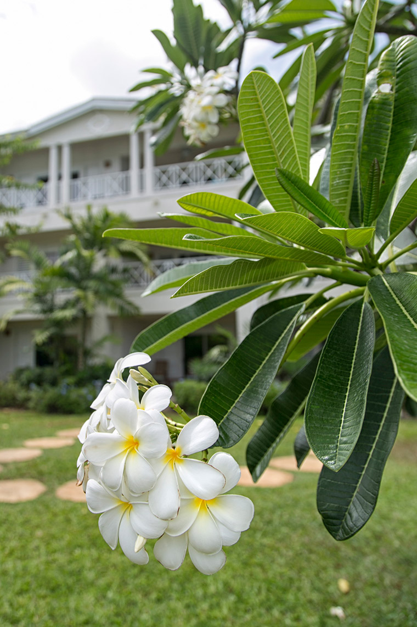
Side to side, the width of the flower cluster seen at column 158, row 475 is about 116 mm.
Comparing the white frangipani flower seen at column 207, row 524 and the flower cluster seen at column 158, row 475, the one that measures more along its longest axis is the flower cluster.
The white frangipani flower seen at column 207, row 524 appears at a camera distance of 509 mm.
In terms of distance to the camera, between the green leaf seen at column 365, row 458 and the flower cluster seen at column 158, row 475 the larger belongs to the green leaf.
